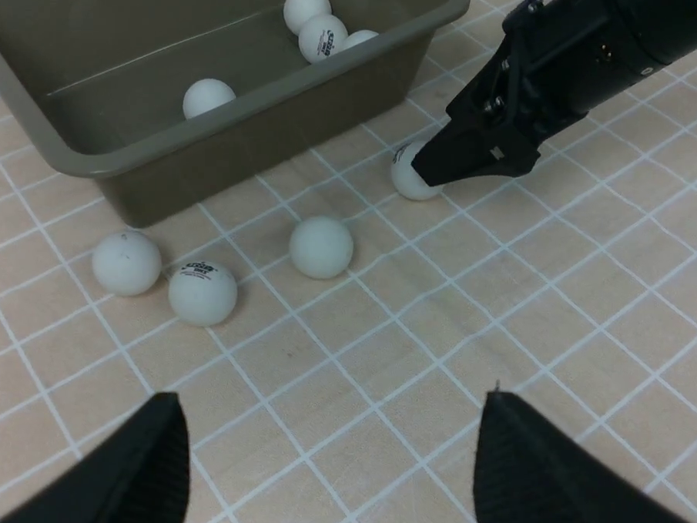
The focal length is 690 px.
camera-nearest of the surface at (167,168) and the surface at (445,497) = The surface at (445,497).
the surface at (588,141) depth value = 53.7 cm.
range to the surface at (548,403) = 39.8 cm.
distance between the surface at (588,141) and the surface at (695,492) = 26.9 cm.
